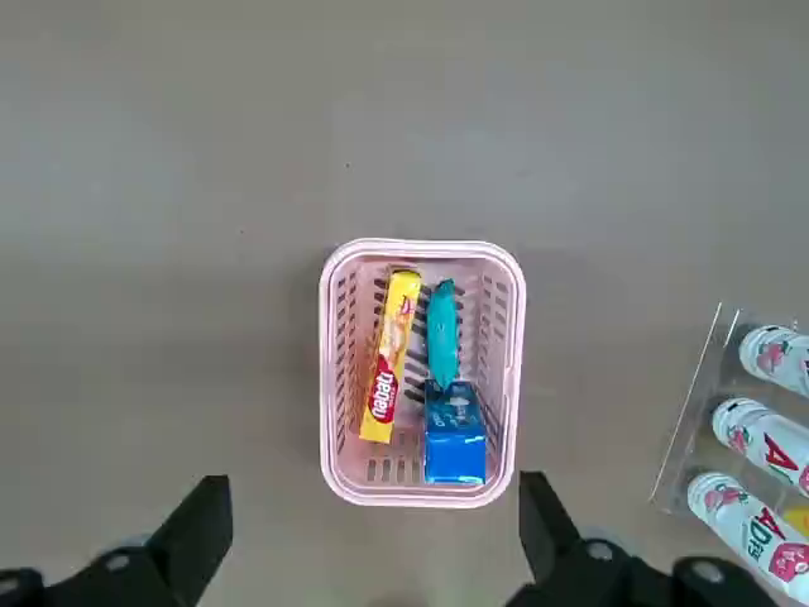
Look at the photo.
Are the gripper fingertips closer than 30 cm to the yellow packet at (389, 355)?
nope
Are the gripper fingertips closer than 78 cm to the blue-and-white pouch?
yep
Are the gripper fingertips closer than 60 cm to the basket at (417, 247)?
yep
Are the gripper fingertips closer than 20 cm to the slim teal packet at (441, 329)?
nope
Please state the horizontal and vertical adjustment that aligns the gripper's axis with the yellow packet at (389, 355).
1.1 cm left / 4.5 cm down
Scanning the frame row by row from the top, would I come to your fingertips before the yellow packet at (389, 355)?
nope
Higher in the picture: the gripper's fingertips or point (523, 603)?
the gripper's fingertips
